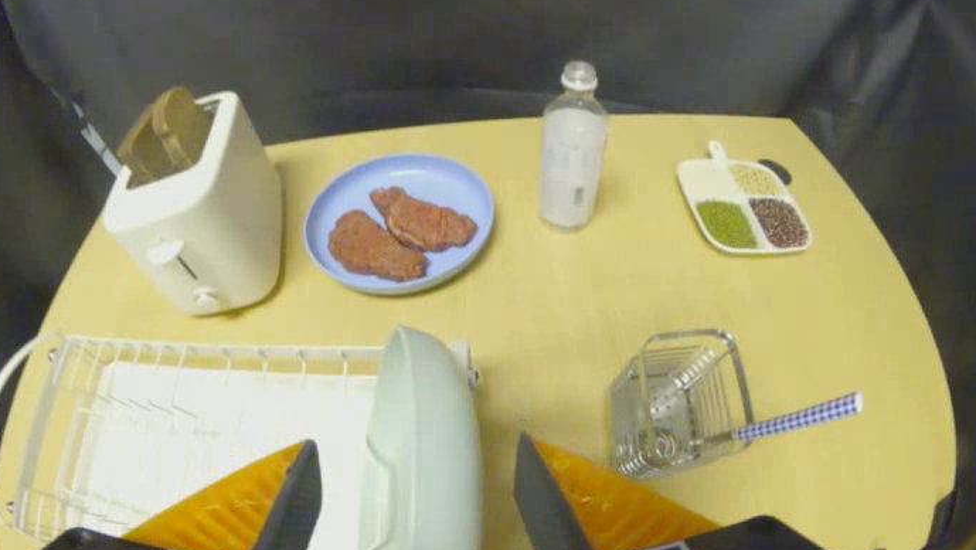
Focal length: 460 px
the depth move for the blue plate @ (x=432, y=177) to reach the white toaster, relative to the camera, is closer
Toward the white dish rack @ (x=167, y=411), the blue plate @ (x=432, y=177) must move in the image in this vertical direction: down.
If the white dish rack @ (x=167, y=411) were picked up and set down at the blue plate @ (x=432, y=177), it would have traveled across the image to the right.
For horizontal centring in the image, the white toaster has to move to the right.
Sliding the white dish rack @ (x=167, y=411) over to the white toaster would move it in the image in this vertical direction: up.
